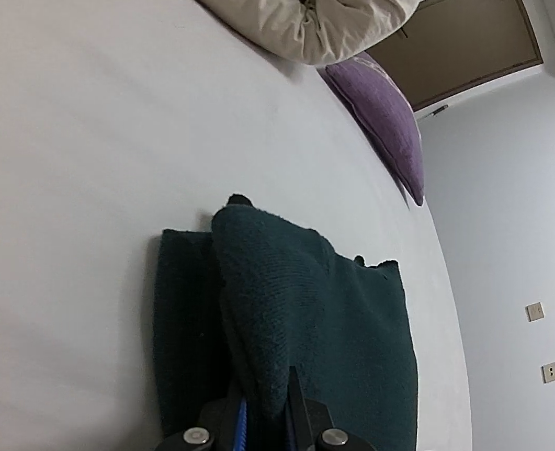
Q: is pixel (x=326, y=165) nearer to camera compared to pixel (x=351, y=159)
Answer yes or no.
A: Yes.
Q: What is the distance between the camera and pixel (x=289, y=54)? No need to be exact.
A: 40 cm.
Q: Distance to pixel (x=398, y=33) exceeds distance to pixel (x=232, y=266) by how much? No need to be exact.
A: 192 cm.
